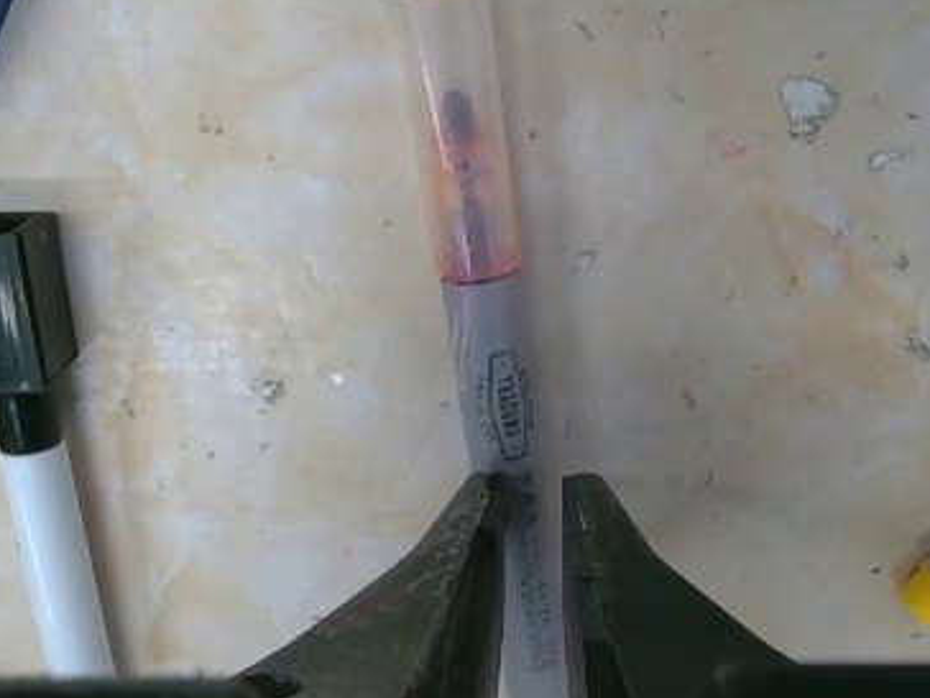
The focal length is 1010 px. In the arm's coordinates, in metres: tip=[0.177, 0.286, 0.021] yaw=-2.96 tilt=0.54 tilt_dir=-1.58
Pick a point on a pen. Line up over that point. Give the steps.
Pen: pixel (445, 24)
Going straight down, the gripper lands at: (532, 460)
Offset right in the image ≈ -0.012 m
Offset up in the image ≈ 0.064 m
Image right, in the arm's axes = (cos(yaw), sin(yaw)) = (cos(-2.96), sin(-2.96)) = (-0.984, -0.181)
Image up, in the arm's axes = (-sin(yaw), cos(yaw)) = (0.181, -0.984)
Move = offset right × image right + offset up × image up = -0.012 × (-0.984, -0.181) + 0.064 × (0.181, -0.984) = (0.023, -0.061) m
Goal = tip + move = (0.177, 0.286) + (0.023, -0.061) = (0.200, 0.225) m
Distance to move = √(0.023² + (-0.061)²) = 0.065 m
Lined up before the move (within 0.02 m)? 0.065 ≥ 0.02, so no
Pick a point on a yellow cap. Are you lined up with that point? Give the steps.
Yellow cap: pixel (928, 599)
Going straight down, the gripper lands at: (532, 460)
Offset right in the image ≈ 0.066 m
Offset up in the image ≈ -0.026 m
Image right, in the arm's axes = (cos(yaw), sin(yaw)) = (cos(-2.96), sin(-2.96)) = (-0.984, -0.181)
Image up, in the arm's axes = (-sin(yaw), cos(yaw)) = (0.181, -0.984)
Move = offset right × image right + offset up × image up = 0.066 × (-0.984, -0.181) + (-0.026) × (0.181, -0.984) = (-0.070, 0.014) m
Goal = tip + move = (0.177, 0.286) + (-0.070, 0.014) = (0.107, 0.300) m
Distance to move = √((-0.070)² + 0.014²) = 0.071 m
Lined up (within 0.02 m)? 0.071 ≥ 0.02, so no
